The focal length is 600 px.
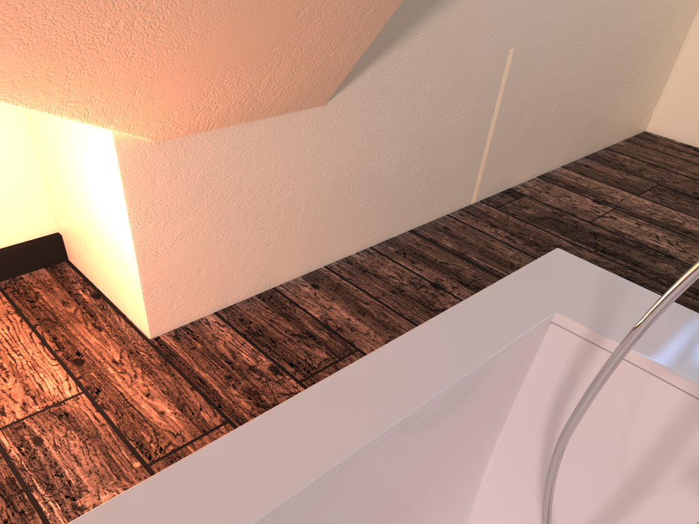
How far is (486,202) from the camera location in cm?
250

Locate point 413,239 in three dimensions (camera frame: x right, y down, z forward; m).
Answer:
(0.23, -0.17, 2.20)

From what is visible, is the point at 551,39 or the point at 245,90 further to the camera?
the point at 551,39

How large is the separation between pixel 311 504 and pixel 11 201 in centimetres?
159

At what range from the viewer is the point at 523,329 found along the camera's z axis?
70 centimetres

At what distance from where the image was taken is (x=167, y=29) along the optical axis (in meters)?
1.00

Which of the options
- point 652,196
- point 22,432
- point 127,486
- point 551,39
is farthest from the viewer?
point 652,196

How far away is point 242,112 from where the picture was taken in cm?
142

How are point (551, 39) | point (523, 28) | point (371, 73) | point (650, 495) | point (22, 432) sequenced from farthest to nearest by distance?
point (551, 39), point (523, 28), point (371, 73), point (22, 432), point (650, 495)

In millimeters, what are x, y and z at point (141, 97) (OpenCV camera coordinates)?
(-394, -357, 1148)

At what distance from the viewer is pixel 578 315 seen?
28.7 inches

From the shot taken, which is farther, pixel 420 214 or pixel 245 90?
pixel 420 214

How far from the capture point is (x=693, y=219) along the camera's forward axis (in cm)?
250

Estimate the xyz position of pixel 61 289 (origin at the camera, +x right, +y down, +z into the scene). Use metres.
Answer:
(-0.86, 0.01, 1.80)

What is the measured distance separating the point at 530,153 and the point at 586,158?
56 cm

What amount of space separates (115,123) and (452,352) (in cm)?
87

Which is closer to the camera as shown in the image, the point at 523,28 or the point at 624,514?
the point at 624,514

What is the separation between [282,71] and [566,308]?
0.88 m

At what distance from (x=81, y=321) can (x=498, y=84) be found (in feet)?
5.20

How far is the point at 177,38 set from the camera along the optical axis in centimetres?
104

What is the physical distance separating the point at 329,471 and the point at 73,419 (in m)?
1.09

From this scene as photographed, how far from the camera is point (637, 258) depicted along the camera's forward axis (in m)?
2.20

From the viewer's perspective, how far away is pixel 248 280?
5.87 feet
